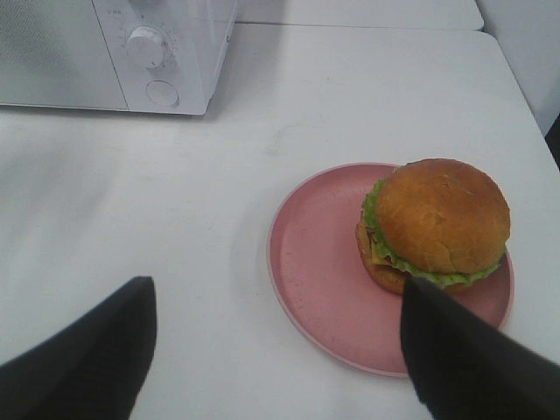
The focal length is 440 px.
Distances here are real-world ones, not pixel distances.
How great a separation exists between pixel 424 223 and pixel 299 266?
0.123m

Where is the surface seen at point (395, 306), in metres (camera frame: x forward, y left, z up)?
(0.368, -0.097, -0.095)

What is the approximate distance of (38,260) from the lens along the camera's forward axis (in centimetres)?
40.5

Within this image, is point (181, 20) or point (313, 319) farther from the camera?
point (181, 20)

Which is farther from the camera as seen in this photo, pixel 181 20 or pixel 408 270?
pixel 181 20

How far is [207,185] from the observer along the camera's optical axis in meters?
0.466

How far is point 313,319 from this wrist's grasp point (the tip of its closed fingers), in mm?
252

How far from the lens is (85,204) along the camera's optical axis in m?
0.450

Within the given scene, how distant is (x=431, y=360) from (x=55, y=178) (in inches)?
18.36

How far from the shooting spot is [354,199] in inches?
17.38

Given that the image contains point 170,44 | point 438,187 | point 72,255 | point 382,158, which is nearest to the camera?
point 438,187

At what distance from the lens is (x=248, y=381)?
333 mm

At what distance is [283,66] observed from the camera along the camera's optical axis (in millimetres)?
612

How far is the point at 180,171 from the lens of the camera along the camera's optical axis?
0.480 m

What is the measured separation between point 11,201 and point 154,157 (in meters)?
0.147

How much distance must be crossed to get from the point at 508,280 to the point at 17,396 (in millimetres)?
378

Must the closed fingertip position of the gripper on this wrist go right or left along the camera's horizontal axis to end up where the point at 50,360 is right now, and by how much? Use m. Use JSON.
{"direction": "left", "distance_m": 0.039}

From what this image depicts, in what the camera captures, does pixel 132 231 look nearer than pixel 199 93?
Yes

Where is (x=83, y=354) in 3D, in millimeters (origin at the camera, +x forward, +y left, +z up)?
(77, 34, -28)

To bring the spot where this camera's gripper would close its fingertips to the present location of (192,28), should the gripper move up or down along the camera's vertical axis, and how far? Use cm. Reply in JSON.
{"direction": "up", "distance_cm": 19.7}

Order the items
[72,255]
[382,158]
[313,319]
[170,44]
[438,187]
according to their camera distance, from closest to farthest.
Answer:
[438,187]
[313,319]
[72,255]
[170,44]
[382,158]

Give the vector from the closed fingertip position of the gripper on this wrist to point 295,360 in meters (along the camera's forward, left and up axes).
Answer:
(0.223, -0.012, -0.099)

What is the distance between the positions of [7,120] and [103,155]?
5.74 inches

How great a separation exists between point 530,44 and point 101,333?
64.2 centimetres

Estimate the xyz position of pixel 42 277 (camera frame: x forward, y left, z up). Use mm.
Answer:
(393, 212, -75)

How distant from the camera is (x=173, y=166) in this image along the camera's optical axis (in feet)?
1.592

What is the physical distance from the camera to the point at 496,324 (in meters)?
0.338
